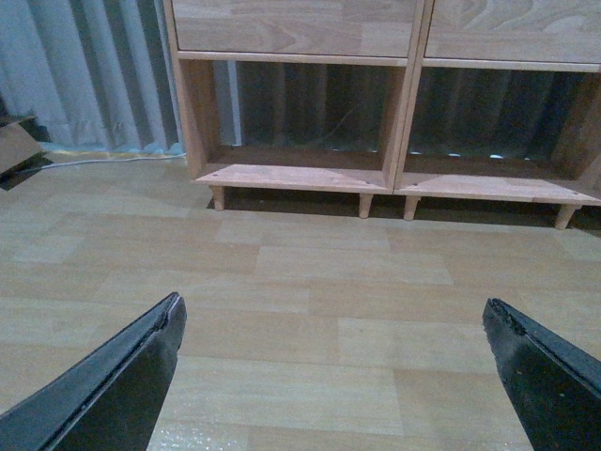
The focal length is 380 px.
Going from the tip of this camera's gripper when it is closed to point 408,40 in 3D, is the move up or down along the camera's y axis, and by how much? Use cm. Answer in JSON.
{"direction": "up", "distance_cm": 46.5}

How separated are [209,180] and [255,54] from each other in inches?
15.04

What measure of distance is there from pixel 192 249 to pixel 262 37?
0.56 meters

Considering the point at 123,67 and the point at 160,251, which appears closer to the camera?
the point at 160,251

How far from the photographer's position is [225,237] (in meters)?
1.06

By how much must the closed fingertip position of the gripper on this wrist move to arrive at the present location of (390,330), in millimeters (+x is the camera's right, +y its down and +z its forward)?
(181, 189, 690)

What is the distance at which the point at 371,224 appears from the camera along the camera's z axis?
1.13 meters

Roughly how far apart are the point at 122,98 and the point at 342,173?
35.22 inches

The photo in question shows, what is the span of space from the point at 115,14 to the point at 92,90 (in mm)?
297

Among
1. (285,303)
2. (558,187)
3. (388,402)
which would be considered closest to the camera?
(388,402)

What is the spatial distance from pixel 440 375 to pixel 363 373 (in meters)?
0.14

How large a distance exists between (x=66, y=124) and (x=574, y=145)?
71.79 inches

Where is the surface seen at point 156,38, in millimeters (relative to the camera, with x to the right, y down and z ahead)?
(-498, -664, 1286)

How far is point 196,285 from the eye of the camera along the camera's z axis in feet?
2.92

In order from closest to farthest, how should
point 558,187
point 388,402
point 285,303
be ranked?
point 388,402
point 285,303
point 558,187

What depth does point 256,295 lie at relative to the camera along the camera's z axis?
0.87 meters

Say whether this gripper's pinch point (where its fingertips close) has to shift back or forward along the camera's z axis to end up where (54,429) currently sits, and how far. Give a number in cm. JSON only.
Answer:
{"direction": "back", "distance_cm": 4.3}

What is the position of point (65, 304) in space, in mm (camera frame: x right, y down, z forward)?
(-524, 165, 829)

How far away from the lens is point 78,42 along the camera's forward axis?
1.29m

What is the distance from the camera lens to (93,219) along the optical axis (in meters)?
1.12

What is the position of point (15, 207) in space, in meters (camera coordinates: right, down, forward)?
(-0.899, -0.075, 1.172)

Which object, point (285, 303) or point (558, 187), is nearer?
point (285, 303)

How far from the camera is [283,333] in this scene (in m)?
0.78

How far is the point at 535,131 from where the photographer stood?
1.27 metres

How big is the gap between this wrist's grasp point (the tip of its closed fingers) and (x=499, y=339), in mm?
43

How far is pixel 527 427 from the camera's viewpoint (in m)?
0.09
